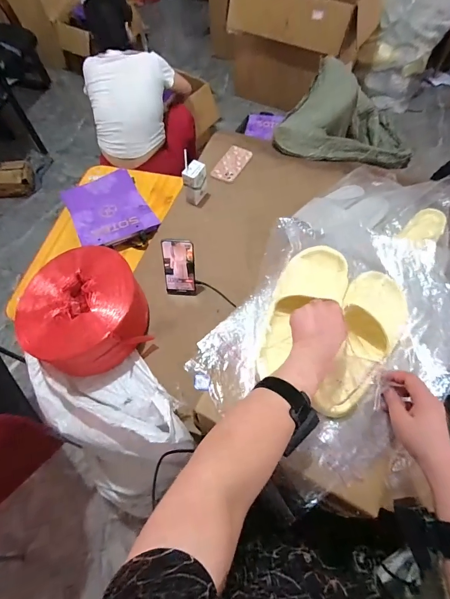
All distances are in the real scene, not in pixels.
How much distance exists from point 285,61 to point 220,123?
567 mm

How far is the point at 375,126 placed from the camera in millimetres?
1474

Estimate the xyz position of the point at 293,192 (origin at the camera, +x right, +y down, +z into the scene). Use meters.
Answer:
(0.218, -0.343, 1.062)

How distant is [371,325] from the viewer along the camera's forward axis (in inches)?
19.89

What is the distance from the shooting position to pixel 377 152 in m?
1.181

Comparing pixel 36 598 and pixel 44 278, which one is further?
pixel 36 598

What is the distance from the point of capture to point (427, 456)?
0.422 m

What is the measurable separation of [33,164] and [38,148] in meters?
0.152

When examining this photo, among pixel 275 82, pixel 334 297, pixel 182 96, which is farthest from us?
pixel 275 82

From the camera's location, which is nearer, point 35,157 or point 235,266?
point 235,266

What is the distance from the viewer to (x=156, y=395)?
60.6cm

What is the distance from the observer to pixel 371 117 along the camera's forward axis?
1465mm

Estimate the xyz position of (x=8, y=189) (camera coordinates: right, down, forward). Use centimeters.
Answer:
(-127.0, -64.8, 195.5)

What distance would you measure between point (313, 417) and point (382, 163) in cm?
106.0

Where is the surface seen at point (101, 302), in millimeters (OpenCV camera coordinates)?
(-275, 6, 740)

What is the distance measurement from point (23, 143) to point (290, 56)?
1.778m

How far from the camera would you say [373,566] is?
1.394 ft

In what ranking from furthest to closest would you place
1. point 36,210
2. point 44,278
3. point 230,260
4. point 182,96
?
1. point 36,210
2. point 182,96
3. point 230,260
4. point 44,278

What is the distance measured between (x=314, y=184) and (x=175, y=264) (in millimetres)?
558

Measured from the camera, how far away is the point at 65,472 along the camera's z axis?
136.7 cm

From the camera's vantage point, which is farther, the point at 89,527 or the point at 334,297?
the point at 89,527

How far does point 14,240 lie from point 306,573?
2101mm

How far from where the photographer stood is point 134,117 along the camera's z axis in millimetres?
1517
